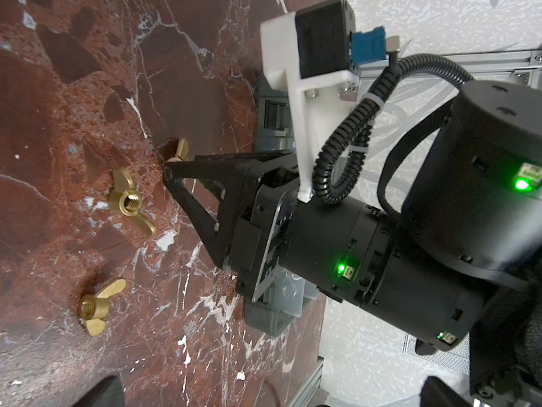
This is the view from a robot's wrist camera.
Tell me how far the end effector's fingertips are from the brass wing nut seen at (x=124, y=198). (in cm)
15.3 cm
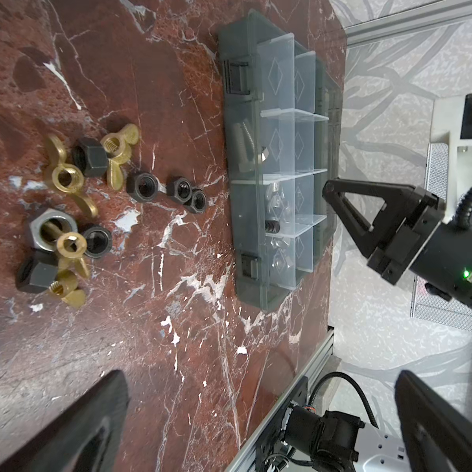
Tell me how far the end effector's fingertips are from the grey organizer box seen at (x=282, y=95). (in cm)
29.8 cm
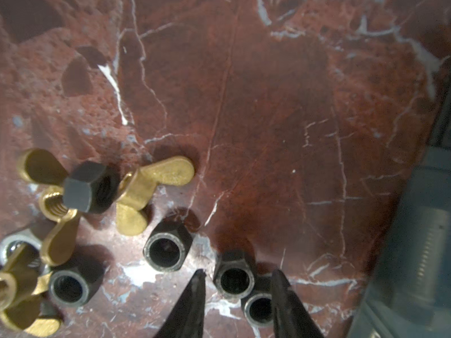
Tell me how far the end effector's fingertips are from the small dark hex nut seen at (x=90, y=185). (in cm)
7.7 cm
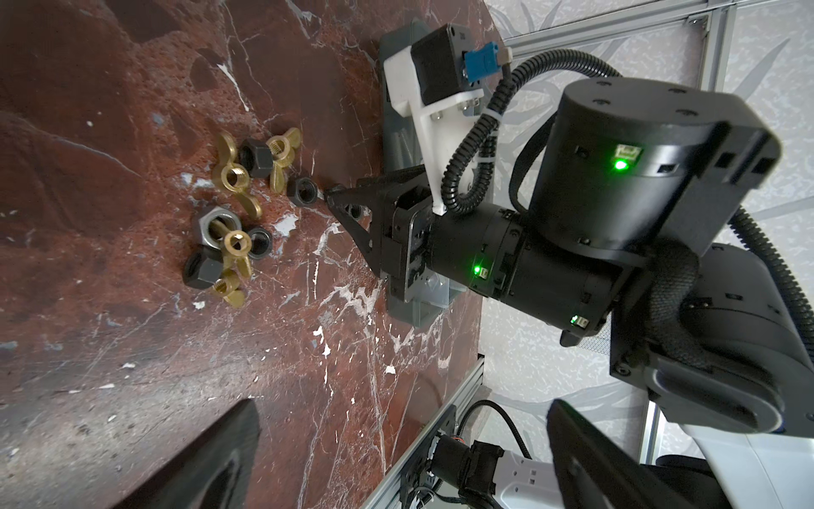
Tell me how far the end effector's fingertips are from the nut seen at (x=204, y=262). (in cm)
13.9 cm
